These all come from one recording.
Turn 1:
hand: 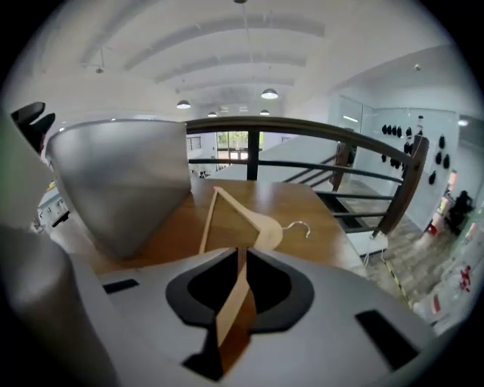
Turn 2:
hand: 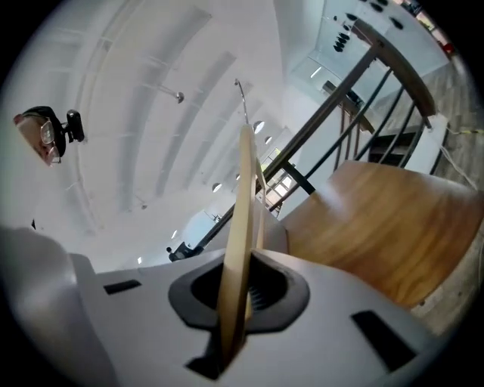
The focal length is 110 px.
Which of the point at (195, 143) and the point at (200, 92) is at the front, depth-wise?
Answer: the point at (200, 92)
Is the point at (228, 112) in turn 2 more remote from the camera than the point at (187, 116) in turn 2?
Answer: Yes.
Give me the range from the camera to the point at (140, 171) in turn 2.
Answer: Close to 278.5 centimetres.
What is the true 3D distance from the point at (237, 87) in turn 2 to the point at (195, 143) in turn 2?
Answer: Just about 257.2 centimetres.
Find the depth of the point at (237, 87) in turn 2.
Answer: Approximately 323.8 centimetres.
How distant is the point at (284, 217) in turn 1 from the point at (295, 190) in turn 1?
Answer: Approximately 18.7 centimetres.
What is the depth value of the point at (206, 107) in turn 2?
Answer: It's about 302.4 centimetres away.
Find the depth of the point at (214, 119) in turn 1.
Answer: About 53.6 centimetres from the camera.
